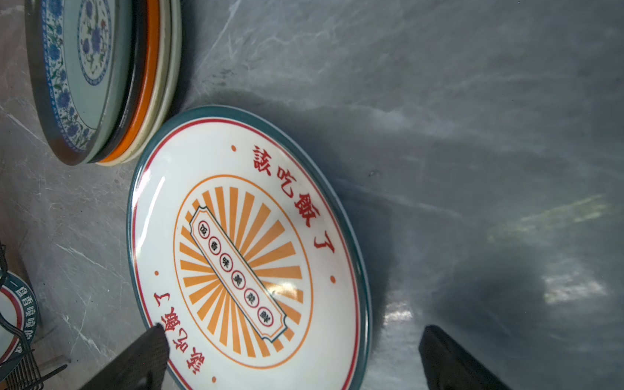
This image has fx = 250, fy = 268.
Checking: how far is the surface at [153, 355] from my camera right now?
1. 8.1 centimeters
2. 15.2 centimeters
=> 1. 8.1 centimeters
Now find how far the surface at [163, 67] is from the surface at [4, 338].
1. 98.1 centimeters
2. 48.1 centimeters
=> 2. 48.1 centimeters
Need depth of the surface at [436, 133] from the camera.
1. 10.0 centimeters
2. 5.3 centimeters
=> 1. 10.0 centimeters
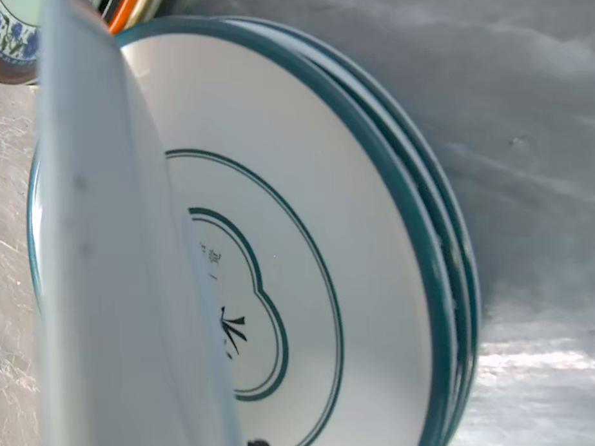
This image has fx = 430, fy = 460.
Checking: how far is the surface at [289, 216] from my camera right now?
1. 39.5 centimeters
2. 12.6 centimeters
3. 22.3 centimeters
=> 2. 12.6 centimeters
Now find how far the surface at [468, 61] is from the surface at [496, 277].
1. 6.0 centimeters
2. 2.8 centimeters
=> 1. 6.0 centimeters
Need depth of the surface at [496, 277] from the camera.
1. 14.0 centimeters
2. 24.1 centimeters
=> 1. 14.0 centimeters
